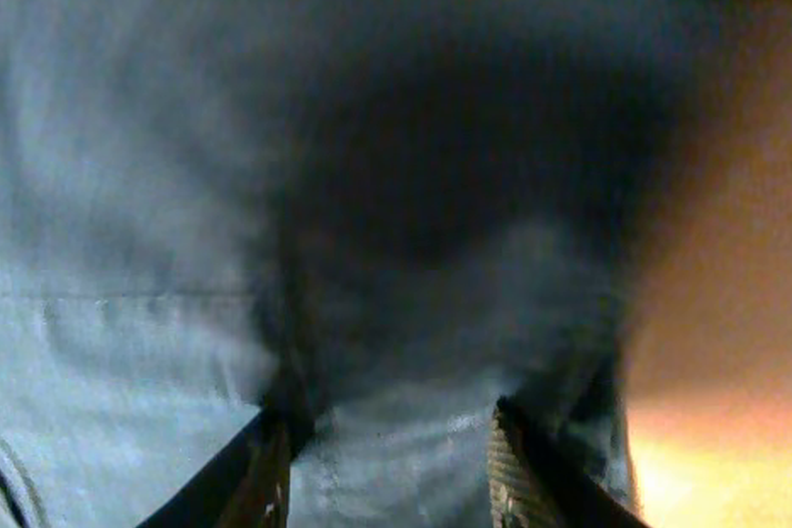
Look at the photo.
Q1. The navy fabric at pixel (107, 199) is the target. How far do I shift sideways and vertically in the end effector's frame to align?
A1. Left: 2.0 in, then up: 1.5 in

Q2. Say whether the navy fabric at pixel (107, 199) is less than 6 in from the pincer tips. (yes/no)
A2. Yes

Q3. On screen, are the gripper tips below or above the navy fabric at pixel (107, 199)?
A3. Below

